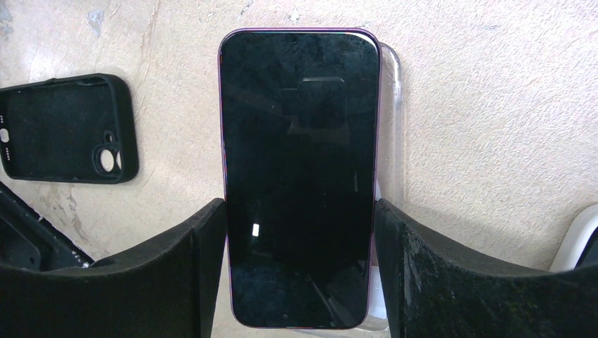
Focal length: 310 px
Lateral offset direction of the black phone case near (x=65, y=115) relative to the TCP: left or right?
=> Left.
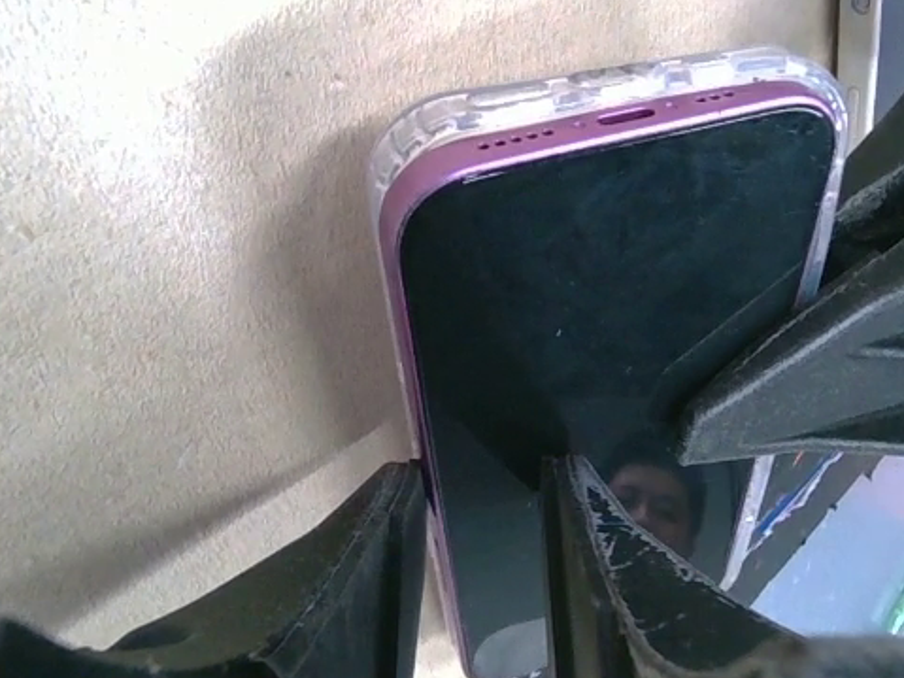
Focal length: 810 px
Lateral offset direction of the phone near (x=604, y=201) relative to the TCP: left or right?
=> Right.
